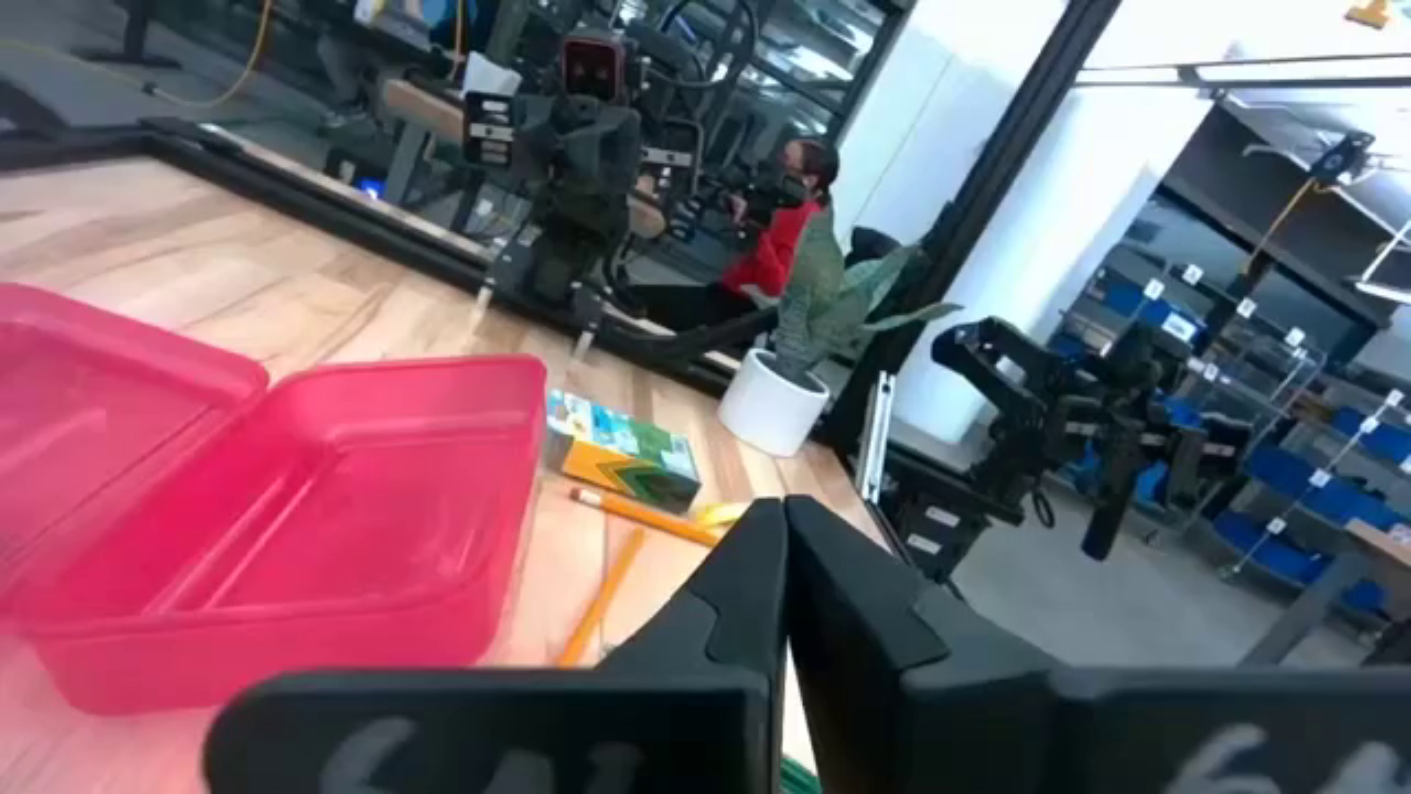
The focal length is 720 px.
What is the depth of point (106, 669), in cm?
22.0
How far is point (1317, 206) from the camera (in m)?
3.790
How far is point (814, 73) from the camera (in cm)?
347.6
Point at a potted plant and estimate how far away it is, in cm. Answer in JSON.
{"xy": [777, 395], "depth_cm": 70.3}
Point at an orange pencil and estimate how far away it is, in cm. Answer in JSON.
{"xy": [620, 506], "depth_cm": 48.9}
